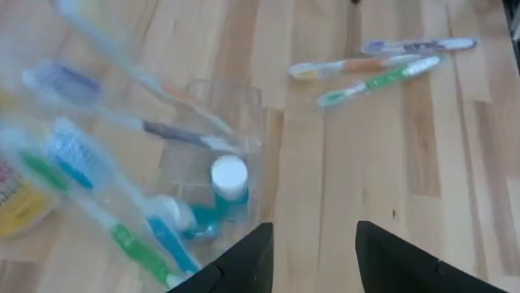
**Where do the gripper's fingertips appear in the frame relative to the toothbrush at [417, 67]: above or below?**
below

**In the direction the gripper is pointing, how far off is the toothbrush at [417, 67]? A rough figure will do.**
31 centimetres

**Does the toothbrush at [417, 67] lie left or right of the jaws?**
right

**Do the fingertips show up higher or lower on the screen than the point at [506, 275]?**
higher

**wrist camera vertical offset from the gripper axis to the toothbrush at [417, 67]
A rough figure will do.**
up: 5 centimetres

